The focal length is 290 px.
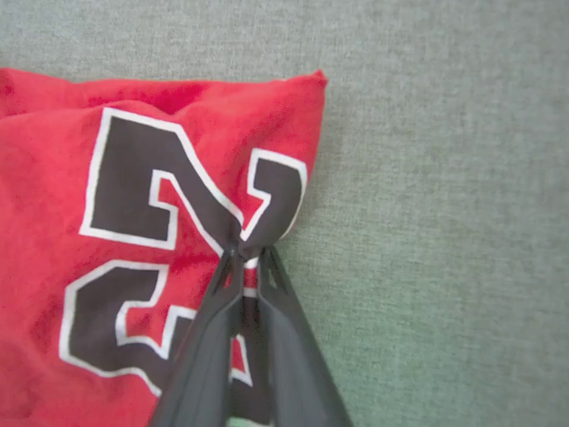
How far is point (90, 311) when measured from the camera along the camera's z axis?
88mm

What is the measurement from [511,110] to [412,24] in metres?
0.047

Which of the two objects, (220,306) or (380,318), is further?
(380,318)

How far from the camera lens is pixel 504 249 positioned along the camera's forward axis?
10.5cm

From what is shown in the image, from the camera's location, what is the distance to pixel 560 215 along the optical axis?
0.345 feet

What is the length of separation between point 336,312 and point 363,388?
0.029 metres

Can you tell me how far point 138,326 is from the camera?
91mm

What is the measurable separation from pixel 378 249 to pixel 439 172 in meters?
0.034

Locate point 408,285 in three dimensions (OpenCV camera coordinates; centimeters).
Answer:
(4.2, 2.5, 10.6)

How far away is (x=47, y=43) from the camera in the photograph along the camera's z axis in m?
0.121

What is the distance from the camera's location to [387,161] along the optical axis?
0.108 metres

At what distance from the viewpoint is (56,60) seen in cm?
11.9

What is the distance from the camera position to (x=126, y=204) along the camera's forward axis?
90mm

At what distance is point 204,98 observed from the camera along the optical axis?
10.6 cm

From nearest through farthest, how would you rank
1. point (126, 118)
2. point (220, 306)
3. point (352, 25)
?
1. point (220, 306)
2. point (126, 118)
3. point (352, 25)

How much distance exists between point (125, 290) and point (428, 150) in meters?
0.114

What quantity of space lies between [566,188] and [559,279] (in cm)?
3.1

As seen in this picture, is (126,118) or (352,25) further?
(352,25)

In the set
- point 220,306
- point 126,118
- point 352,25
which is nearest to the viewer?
point 220,306

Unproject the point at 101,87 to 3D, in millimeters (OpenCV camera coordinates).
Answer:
(-71, -49, 105)

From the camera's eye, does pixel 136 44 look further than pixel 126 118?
Yes

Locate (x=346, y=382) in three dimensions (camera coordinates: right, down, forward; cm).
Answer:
(2.2, 6.1, 10.8)
